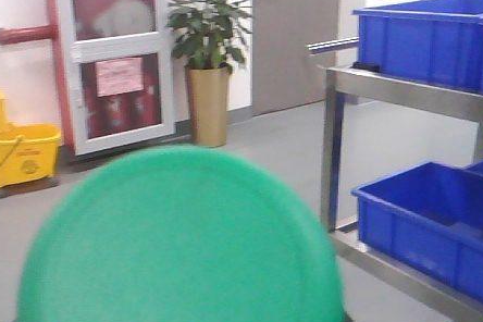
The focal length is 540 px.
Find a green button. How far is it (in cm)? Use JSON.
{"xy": [182, 301], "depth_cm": 7.3}
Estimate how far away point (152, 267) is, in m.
0.076
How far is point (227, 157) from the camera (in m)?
0.086
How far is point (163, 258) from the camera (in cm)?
7.7
